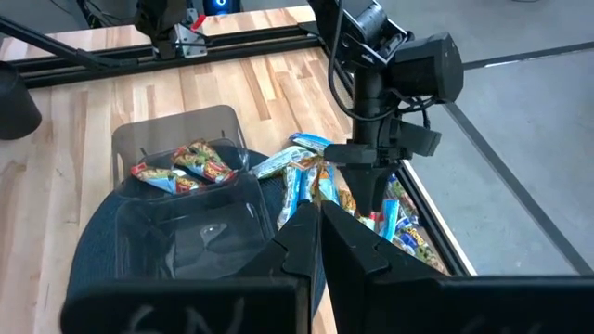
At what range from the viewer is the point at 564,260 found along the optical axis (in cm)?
138.0

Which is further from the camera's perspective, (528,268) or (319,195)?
(528,268)

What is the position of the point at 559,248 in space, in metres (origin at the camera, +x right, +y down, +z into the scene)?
(1.245, 0.391, 1.414)

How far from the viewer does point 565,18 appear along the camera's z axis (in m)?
2.578

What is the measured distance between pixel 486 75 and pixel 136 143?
231.5 cm

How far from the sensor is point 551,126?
1.862 metres

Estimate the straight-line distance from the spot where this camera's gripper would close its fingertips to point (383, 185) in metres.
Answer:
0.337

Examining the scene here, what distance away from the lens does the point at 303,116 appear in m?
0.629

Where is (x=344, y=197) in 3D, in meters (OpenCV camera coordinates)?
(0.082, 0.053, 0.505)

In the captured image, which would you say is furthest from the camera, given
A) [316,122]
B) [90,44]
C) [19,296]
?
[90,44]

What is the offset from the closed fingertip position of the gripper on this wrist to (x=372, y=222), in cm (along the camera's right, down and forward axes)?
(11.3, 7.2, 37.6)

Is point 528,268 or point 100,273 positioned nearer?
point 100,273

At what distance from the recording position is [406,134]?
1.253ft

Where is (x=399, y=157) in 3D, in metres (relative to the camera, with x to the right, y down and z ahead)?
(0.138, -0.011, 0.401)

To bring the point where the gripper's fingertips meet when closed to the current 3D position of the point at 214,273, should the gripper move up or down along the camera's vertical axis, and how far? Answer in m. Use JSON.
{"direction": "down", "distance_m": 0.139}

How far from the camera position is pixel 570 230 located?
1.469 m

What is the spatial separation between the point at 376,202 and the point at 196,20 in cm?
56.8

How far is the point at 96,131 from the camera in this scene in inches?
22.49

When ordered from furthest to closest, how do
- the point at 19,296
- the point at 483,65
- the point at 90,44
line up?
the point at 483,65, the point at 90,44, the point at 19,296

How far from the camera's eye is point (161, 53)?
654 mm

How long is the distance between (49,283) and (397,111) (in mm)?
535

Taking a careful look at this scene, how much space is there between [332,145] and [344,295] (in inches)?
11.45

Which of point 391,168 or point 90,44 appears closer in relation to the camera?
point 391,168

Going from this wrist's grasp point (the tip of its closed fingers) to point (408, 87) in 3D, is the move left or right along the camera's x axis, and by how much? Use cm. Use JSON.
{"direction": "right", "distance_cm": 12.7}

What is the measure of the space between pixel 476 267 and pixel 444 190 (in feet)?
1.271

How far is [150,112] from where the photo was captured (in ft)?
1.986

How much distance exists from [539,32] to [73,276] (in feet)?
10.834
